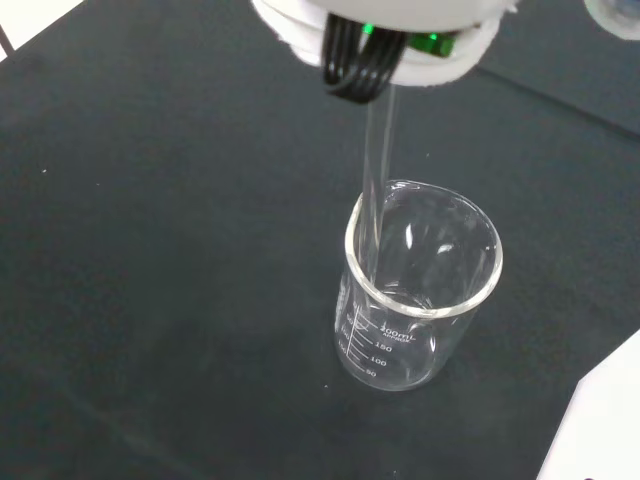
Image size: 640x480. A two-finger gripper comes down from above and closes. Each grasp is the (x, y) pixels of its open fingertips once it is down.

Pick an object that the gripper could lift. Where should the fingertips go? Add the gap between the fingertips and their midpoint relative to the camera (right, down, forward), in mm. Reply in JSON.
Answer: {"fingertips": [[321, 243], [504, 313]], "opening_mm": 90, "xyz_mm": [41, 17, 286]}

